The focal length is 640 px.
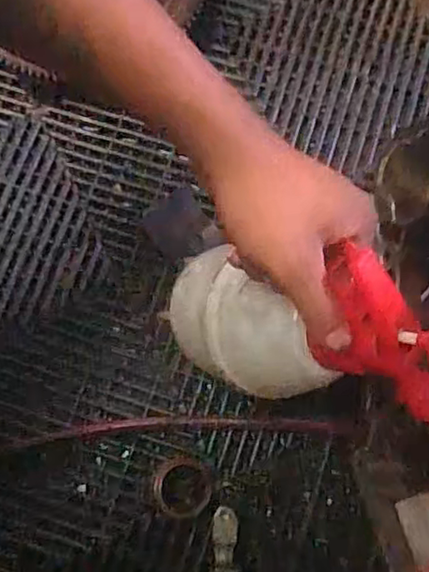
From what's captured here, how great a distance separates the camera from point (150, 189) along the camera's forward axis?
61.9cm

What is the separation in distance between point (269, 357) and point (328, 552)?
225 mm

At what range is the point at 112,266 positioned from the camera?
594 millimetres

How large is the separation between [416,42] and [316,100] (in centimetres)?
12.3

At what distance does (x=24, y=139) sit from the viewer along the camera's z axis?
0.625 metres

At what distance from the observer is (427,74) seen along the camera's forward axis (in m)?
0.659

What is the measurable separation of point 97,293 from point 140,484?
17.7 centimetres

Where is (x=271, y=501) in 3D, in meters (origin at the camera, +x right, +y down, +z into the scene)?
(0.050, 0.187, 0.544)

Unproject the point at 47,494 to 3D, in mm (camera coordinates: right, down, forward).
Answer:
(-142, 179, 536)

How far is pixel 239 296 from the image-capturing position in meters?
0.411

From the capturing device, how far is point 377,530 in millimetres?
481

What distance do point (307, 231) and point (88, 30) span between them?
0.452 ft

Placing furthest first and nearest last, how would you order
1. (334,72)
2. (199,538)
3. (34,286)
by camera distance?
(334,72) > (34,286) > (199,538)

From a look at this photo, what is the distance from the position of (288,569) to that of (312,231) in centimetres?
33.3

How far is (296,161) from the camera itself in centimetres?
32.7

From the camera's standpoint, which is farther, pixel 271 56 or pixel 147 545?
pixel 271 56

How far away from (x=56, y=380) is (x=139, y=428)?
3.45 inches

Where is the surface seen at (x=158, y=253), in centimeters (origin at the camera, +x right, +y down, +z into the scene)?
(-5.2, -3.0, 59.4)

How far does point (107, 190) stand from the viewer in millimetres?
617

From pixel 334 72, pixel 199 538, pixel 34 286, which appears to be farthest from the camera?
pixel 334 72

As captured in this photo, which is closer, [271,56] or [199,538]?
[199,538]

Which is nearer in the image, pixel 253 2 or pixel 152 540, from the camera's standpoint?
pixel 152 540

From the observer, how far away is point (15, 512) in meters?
0.530
